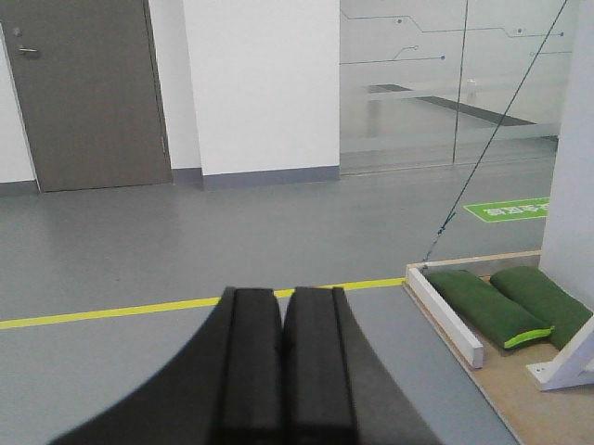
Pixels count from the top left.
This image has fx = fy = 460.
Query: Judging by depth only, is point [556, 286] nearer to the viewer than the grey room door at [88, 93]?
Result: Yes.
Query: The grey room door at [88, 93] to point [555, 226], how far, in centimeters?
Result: Approximately 279.8 cm.
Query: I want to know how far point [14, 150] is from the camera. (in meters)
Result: Approximately 3.121 m.
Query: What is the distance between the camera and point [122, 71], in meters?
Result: Approximately 3.057 m.
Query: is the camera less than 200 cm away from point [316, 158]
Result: No.
